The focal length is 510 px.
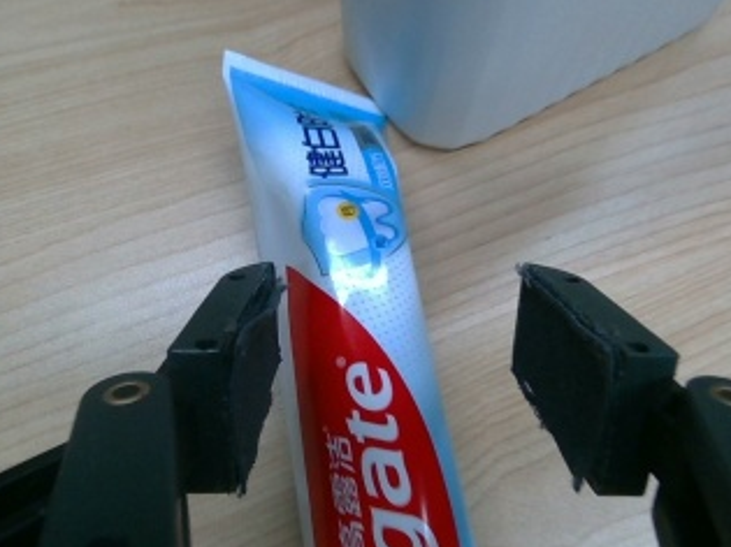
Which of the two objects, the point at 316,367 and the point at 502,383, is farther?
the point at 502,383

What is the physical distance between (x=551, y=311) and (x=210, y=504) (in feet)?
0.344

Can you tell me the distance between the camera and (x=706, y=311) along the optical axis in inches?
6.25

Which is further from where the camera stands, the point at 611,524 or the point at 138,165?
the point at 138,165

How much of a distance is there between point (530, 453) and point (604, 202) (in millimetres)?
87

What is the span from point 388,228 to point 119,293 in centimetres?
9.0

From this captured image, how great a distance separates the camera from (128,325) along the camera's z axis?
152 millimetres

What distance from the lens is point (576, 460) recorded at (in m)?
0.081

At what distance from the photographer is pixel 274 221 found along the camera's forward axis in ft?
0.448

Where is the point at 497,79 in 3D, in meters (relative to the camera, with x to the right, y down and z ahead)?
(0.036, -0.053, 0.139)

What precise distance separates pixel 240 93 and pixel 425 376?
0.324ft

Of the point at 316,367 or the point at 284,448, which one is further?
the point at 284,448

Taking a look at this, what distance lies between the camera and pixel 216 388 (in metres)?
0.071

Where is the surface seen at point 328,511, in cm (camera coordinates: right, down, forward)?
(-0.8, 5.0, 10.5)

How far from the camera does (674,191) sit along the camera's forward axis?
0.174 metres

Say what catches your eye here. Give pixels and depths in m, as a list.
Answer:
- grey box (507,54): 0.129 m

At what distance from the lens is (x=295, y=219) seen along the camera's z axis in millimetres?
129

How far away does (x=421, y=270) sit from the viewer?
0.530ft
